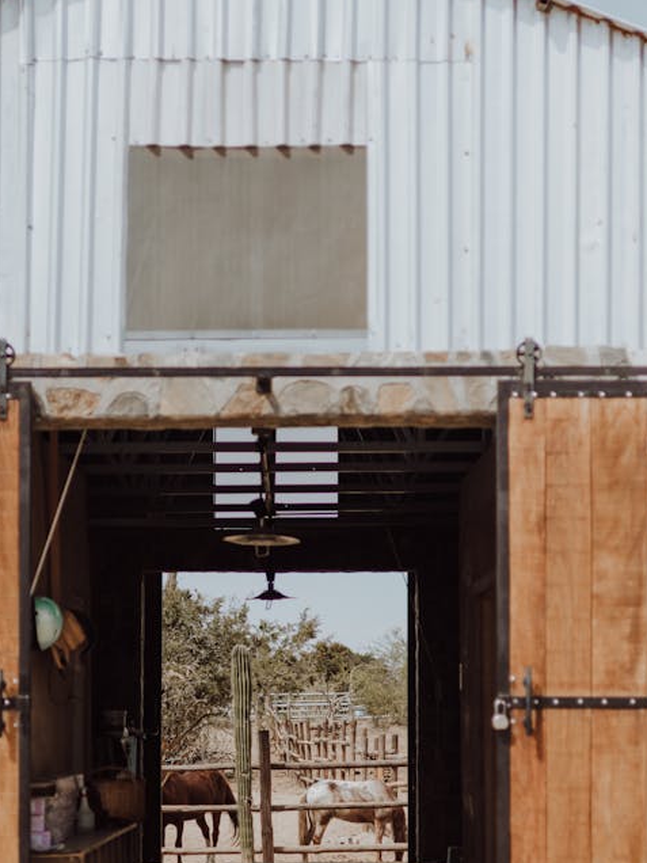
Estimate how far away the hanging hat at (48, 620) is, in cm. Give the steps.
Edge pixels: (45, 597), (47, 651)
Real span ≈ 26.3 cm
Apparent span = √((47 - 45)² + (651 - 597)²) = 54 px
Focal length ≈ 1830 px
Depth = focal length × real span / apparent span = 1830 × 26.3 / 54 = 891.3 cm
